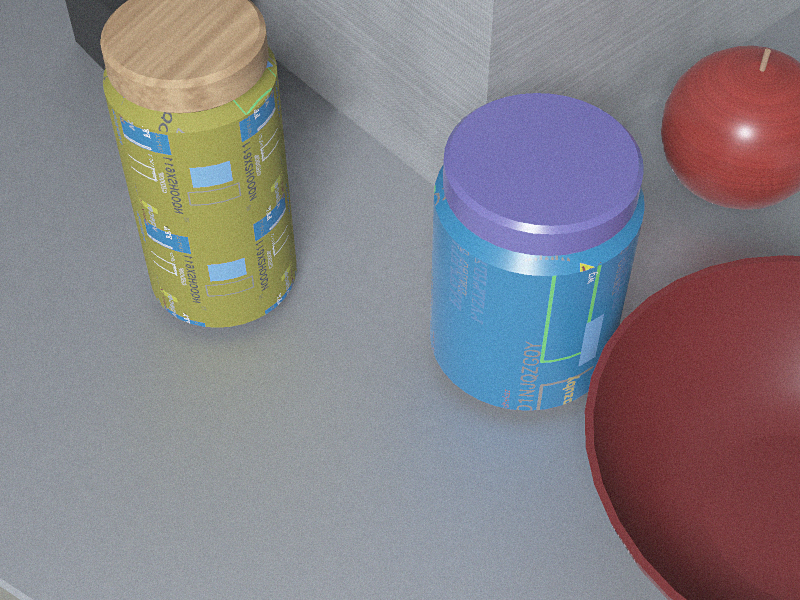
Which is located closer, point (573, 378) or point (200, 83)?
point (200, 83)

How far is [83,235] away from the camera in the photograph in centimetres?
55.8

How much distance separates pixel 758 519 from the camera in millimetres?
462

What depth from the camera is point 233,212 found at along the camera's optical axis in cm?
46.7

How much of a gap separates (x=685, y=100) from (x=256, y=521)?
0.255m

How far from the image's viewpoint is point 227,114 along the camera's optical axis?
434 mm

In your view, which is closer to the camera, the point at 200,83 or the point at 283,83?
the point at 200,83

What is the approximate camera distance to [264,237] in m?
0.488

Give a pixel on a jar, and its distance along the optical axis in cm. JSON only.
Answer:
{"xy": [532, 247], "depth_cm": 42.0}

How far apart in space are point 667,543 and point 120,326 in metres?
0.241

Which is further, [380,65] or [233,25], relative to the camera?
[380,65]

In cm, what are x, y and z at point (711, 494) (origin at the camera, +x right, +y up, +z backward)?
(11.8, -7.3, -46.9)

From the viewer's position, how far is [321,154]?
590 mm

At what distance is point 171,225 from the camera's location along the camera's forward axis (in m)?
0.471

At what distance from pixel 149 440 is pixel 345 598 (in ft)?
0.340

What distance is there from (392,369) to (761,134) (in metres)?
0.182

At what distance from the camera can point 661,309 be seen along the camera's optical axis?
468 mm

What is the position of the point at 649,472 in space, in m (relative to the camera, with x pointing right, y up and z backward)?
(0.093, -0.064, -0.463)
